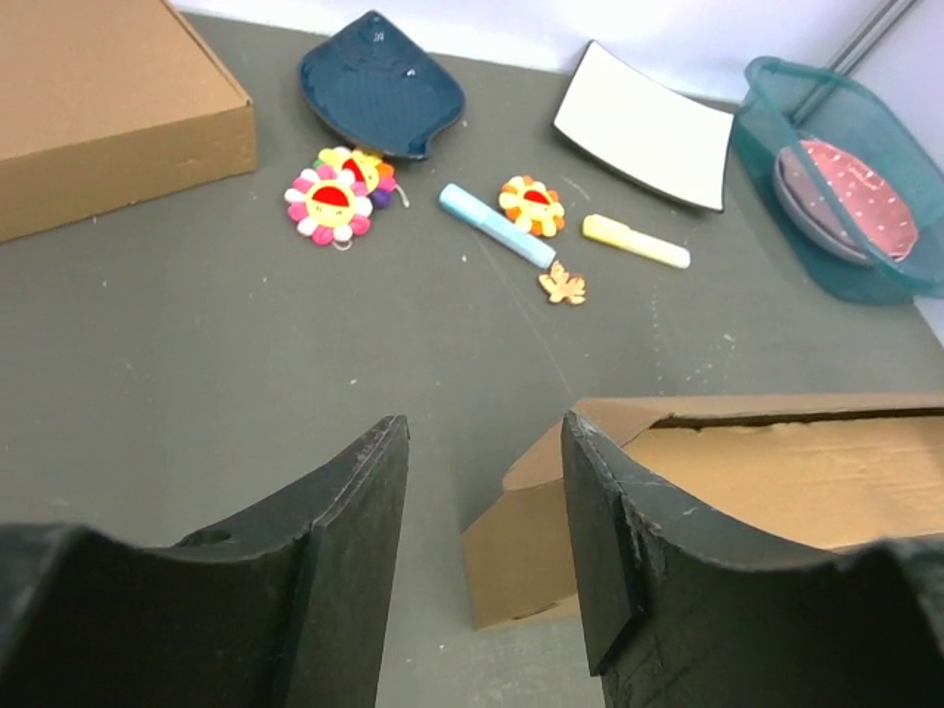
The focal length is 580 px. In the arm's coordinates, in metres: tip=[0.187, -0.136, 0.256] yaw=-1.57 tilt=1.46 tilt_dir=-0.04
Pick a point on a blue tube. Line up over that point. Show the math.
Blue tube: at (466, 207)
Where the gripper would land: (354, 601)
Offset right in the image ≈ 0.056 m
Offset up in the image ≈ 0.332 m
Image right, in the arm's axes = (cos(yaw), sin(yaw)) = (cos(-1.57), sin(-1.57)) = (0.001, -1.000)
Image up, in the arm's axes = (-sin(yaw), cos(yaw)) = (1.000, 0.001)
Move = offset right × image right + offset up × image up = 0.056 × (0.001, -1.000) + 0.332 × (1.000, 0.001) = (0.332, -0.056) m
Target = tip + move = (0.187, -0.136) + (0.332, -0.056) = (0.519, -0.192) m
Length of the move = √(0.332² + (-0.056)²) = 0.337 m
Lined up to begin with (within 0.02 m)? 0.337 ≥ 0.02, so no
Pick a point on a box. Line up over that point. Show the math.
Box: at (123, 111)
Where the gripper would land: (354, 601)
Offset right in the image ≈ -0.207 m
Offset up in the image ≈ 0.292 m
Image right, in the arm's axes = (cos(yaw), sin(yaw)) = (cos(-1.57), sin(-1.57)) = (0.001, -1.000)
Image up, in the arm's axes = (-sin(yaw), cos(yaw)) = (1.000, 0.001)
Move = offset right × image right + offset up × image up = -0.207 × (0.001, -1.000) + 0.292 × (1.000, 0.001) = (0.292, 0.207) m
Target = tip + move = (0.187, -0.136) + (0.292, 0.207) = (0.479, 0.071) m
Length of the move = √(0.292² + 0.207²) = 0.358 m
Lined up to begin with (within 0.02 m)? 0.358 ≥ 0.02, so no
